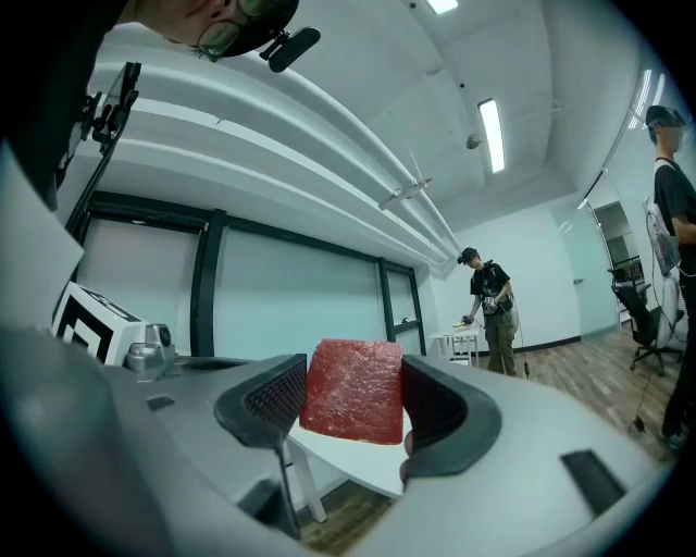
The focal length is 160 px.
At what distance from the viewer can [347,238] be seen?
1.411m

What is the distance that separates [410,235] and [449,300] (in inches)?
75.74

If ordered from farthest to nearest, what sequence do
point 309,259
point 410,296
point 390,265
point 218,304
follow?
1. point 410,296
2. point 390,265
3. point 309,259
4. point 218,304

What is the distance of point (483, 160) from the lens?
6.511 ft

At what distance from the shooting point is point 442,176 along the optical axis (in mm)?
2451

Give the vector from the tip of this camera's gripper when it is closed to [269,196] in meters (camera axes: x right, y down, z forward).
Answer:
(-0.450, -0.514, 0.708)

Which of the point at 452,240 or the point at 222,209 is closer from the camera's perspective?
the point at 222,209

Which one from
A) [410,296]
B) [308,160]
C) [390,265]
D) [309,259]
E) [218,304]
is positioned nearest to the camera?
[218,304]

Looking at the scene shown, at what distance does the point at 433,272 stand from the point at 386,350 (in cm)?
287.9

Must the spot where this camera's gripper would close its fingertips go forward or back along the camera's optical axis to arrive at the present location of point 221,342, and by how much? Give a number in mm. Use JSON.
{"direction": "forward", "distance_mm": 655}

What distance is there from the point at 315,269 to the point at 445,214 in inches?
128.27

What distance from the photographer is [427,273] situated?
2438mm

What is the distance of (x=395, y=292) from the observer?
2208 millimetres

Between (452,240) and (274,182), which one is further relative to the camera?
(452,240)

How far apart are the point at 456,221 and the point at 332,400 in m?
3.889

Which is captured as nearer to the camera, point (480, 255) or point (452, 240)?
point (452, 240)

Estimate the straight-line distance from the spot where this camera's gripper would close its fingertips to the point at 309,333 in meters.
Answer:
1.189

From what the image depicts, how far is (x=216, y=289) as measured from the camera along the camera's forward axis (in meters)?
0.798

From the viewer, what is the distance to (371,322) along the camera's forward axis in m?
1.715

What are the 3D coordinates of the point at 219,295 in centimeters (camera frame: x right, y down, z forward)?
(-76.6, 10.0, 80.8)

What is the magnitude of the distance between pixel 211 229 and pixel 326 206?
0.766 m

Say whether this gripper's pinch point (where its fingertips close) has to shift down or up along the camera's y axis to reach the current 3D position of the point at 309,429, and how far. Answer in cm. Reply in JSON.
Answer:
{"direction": "down", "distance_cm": 4.1}

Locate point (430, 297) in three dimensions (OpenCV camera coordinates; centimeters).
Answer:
(122.0, 29.7, 236.9)

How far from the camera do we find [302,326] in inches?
46.04

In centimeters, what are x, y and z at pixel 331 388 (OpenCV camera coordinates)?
(-1.2, 7.0, 9.2)

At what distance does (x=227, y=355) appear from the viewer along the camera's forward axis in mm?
771

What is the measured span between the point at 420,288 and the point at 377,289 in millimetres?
985
